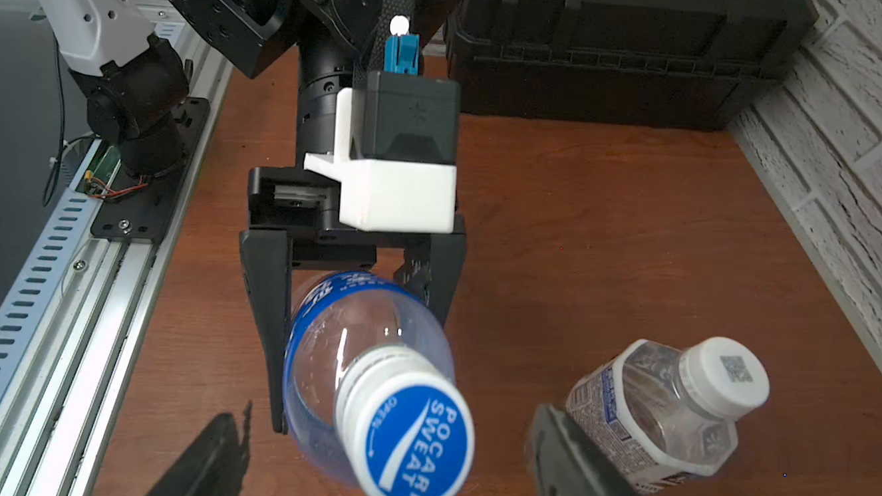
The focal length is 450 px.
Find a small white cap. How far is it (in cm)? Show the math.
Location: (722, 371)
Endpoints: (691, 396), (757, 359)
Apparent size = √((757 - 691)² + (396 - 359)²) = 76 px
Actual size ≈ 3.3 cm
Depth = focal length · actual size / apparent size = 450 · 3.3 / 76 = 19.5 cm
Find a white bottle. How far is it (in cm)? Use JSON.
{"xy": [656, 407], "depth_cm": 22.5}
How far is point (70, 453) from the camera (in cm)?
34.6
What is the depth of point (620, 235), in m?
0.508
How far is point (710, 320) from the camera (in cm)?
45.6
